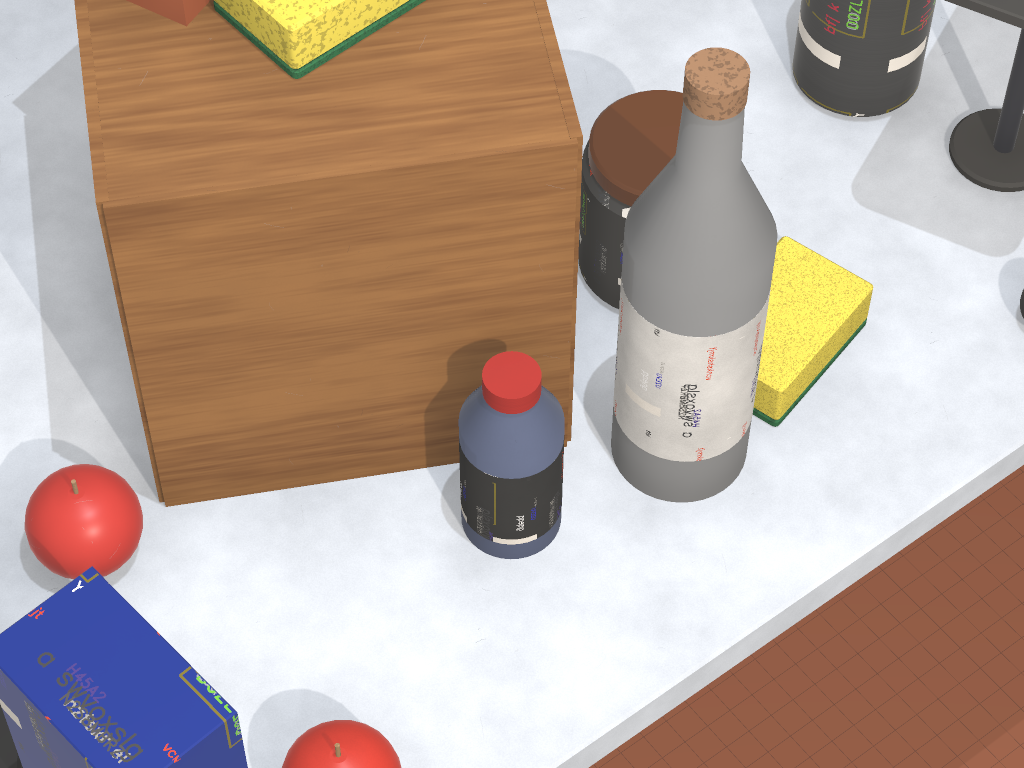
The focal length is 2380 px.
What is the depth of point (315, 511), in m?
1.307
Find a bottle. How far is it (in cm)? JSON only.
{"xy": [511, 459], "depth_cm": 121.4}
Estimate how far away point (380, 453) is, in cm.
130.5
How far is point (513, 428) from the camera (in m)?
1.207
